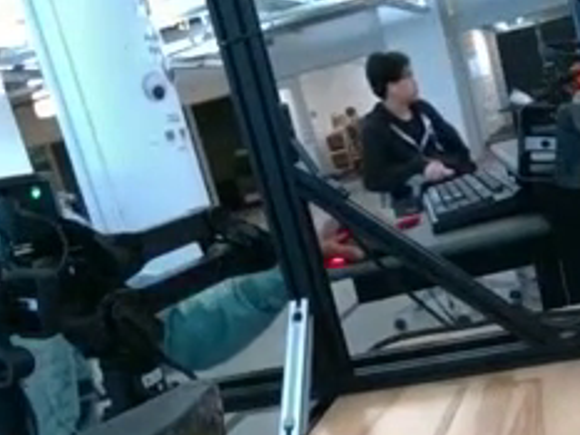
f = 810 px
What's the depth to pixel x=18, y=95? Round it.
Roughly 484 cm.
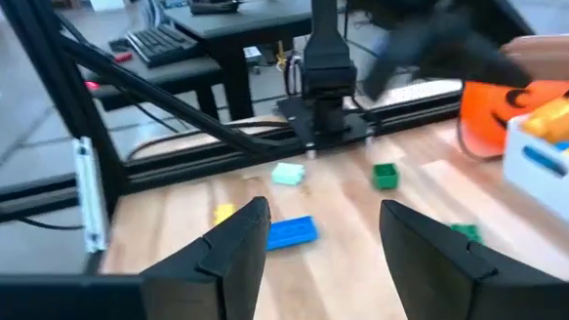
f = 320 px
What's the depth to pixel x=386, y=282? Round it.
Roughly 33 cm.
